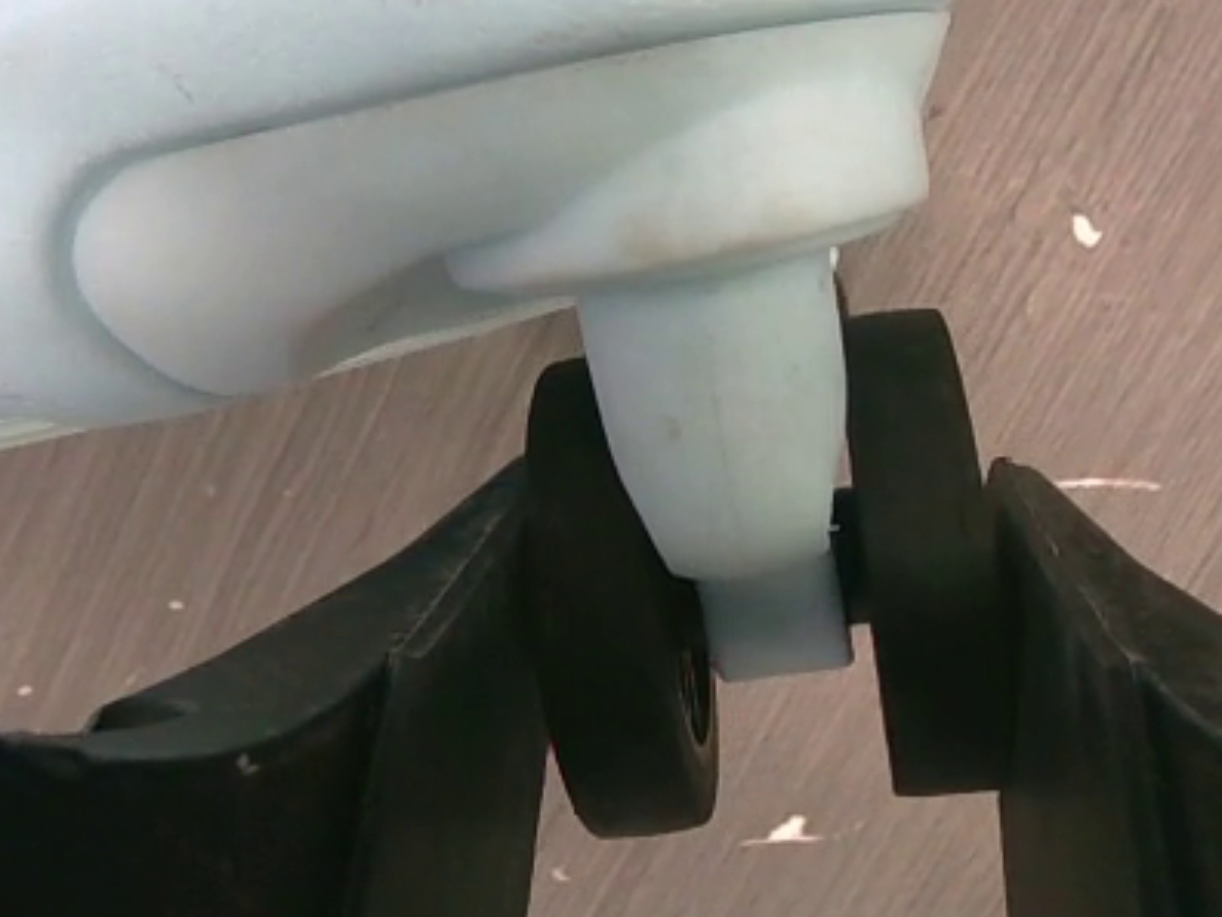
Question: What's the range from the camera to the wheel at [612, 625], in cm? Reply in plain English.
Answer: The wheel at [612, 625] sits about 11.5 centimeters away.

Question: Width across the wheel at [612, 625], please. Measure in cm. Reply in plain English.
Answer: About 1.6 centimeters across.

